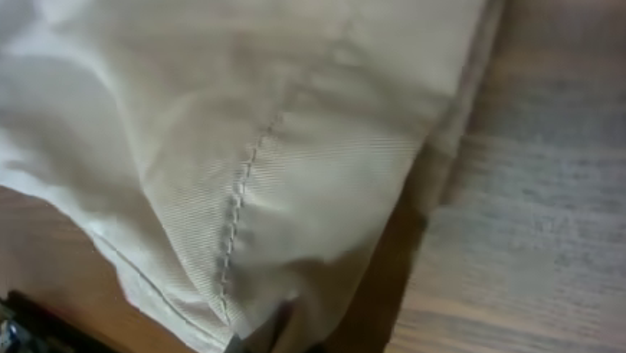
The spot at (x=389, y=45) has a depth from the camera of 5.5 inches.
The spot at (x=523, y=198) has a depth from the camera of 5.8 inches.
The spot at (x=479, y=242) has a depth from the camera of 6.5 inches.
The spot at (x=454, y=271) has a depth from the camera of 6.9 inches.
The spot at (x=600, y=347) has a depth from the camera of 6.4 inches.
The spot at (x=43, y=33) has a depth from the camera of 8.4 inches.
